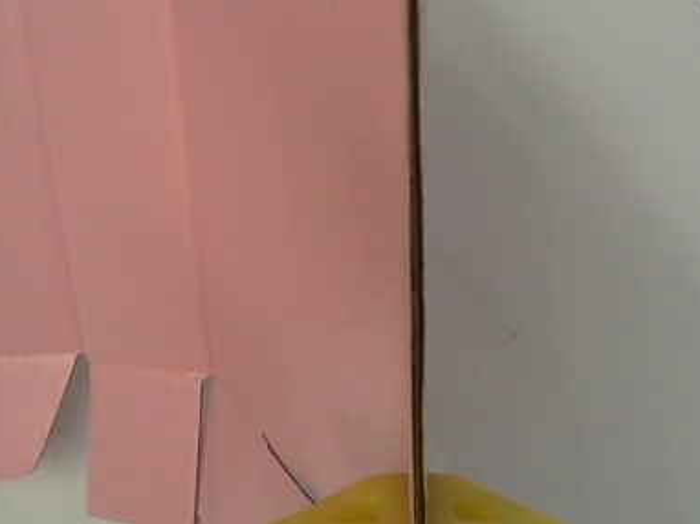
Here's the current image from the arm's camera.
The depth of pixel column 574, row 424 is 28 cm.
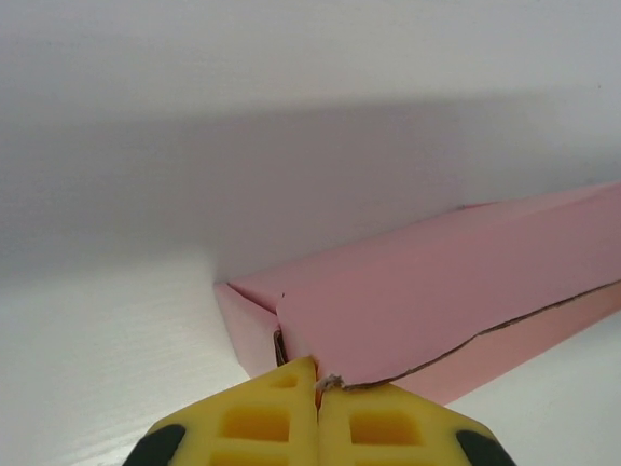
The depth of pixel column 330, row 46 is 22 cm.
